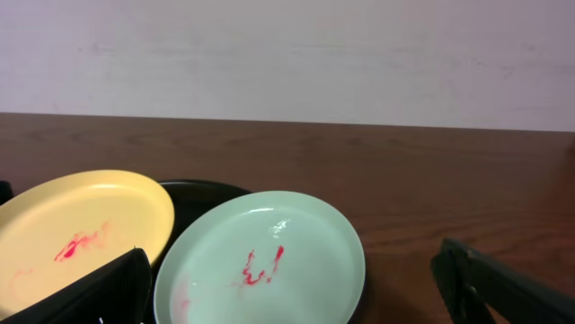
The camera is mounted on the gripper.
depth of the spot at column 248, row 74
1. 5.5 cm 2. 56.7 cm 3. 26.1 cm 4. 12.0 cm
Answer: 2
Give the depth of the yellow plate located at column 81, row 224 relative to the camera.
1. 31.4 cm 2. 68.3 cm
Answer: 1
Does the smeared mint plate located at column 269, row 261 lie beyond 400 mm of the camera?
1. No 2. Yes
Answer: 1
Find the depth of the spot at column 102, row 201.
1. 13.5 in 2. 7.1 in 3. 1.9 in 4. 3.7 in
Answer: 1
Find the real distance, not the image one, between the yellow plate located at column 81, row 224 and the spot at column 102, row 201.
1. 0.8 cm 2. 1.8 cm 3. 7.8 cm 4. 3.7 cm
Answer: 4
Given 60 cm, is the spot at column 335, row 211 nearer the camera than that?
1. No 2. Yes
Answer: 2
